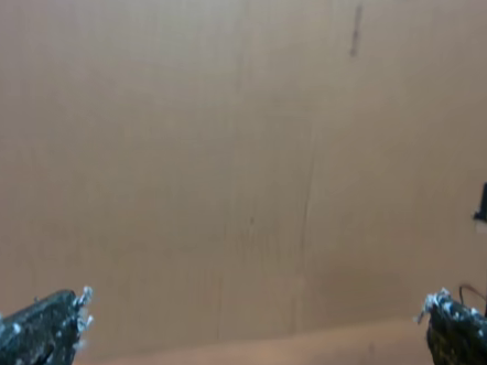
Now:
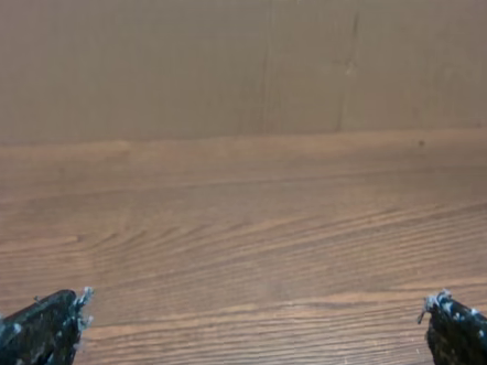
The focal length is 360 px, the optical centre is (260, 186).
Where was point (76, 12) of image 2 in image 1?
[44, 250]
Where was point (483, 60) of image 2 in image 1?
[417, 259]
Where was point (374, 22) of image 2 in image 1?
[319, 239]
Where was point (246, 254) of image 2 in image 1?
out of view
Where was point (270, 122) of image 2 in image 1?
[228, 330]
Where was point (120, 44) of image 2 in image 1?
[83, 274]
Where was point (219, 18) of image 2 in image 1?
[180, 246]
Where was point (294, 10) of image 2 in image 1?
[248, 236]
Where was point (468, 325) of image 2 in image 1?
on the gripper
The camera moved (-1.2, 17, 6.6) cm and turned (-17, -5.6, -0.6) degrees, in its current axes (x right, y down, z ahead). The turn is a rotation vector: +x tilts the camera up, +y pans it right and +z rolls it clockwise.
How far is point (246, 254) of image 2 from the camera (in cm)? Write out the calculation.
Match in image 1: out of view, so can't triangulate
Depth ≈ 36.4 cm
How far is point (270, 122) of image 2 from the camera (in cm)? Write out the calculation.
Match in image 1: (228, 330)
Lens distortion: small
Without the rotation = (228, 330) rotated by (17, 5.6, 0.6) degrees = (264, 216)
Parallax in y = 216 - 122 = 94 px
Pixels from centre = 216 - 186 = 30 px
Depth = (focal length × move down - pixels from centre × move ahead) / parallax = (360 × 17 - 30 × 6.6) / 94 = (6120 - 198) / 94 = 5922 / 94 = 63.0 cm
